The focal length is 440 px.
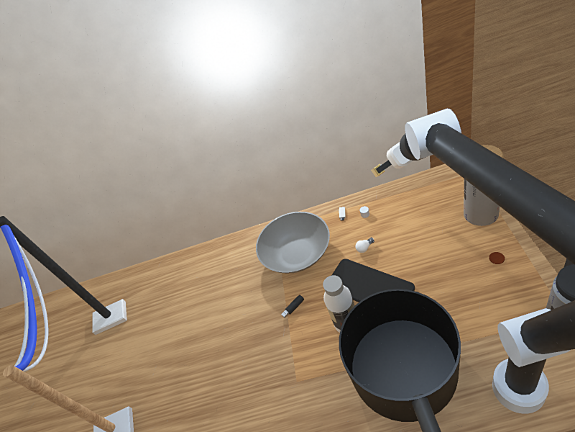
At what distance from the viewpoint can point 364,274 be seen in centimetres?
82.3

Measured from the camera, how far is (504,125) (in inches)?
80.01

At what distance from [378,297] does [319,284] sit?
17.0cm

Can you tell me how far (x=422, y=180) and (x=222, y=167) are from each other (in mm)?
535

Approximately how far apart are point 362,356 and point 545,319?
34.6 cm

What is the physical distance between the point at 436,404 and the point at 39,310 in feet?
2.85

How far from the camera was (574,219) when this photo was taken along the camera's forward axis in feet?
1.10

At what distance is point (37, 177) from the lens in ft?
3.69

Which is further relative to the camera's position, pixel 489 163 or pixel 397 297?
pixel 397 297

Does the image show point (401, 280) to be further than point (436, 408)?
Yes

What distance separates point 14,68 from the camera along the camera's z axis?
0.93 m

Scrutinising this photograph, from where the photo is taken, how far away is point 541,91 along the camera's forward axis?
6.943 ft

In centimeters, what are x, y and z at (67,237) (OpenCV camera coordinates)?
(-63.8, 6.2, 128.3)

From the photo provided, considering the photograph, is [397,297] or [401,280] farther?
[401,280]

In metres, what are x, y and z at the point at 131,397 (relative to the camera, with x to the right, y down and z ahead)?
(-0.282, 0.327, 0.796)

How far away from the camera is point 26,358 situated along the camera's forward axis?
61.6cm

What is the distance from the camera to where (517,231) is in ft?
2.64

